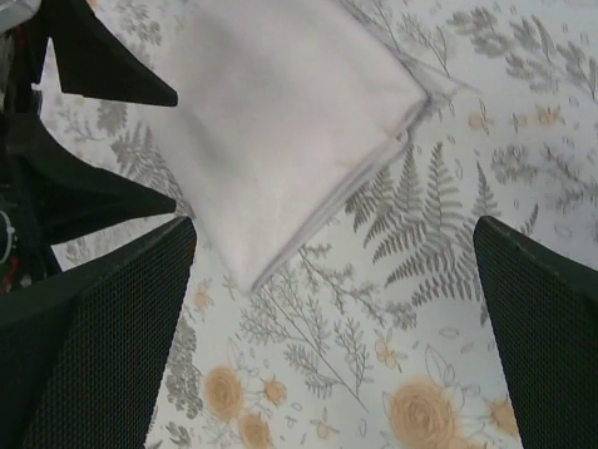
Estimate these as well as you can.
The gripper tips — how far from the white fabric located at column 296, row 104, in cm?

25

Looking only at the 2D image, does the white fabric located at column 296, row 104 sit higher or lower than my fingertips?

higher

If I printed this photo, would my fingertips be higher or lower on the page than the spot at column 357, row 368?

higher

